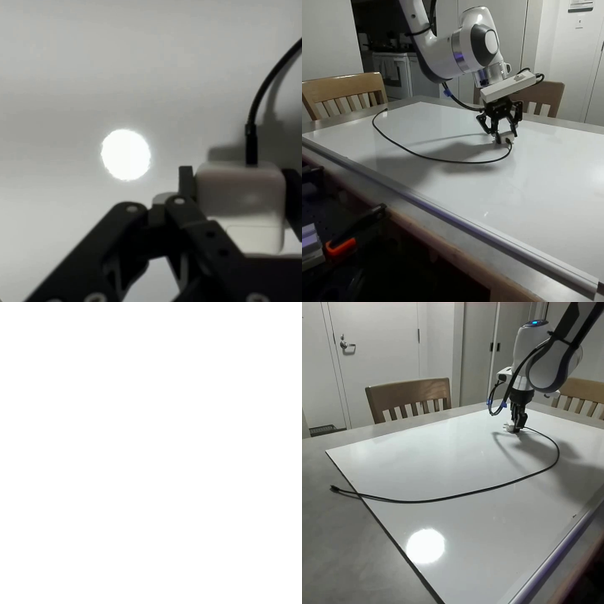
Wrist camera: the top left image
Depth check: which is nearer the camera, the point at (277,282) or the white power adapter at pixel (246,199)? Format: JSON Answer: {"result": "point at (277,282)"}
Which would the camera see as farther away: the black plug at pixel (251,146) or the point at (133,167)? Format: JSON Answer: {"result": "point at (133,167)"}
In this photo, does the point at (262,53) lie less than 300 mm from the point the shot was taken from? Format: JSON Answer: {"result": true}
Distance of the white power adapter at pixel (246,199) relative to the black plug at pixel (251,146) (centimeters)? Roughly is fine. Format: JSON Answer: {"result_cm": 3}
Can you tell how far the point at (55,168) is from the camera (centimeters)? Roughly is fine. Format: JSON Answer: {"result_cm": 22}
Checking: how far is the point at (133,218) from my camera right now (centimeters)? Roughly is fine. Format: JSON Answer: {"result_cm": 11}
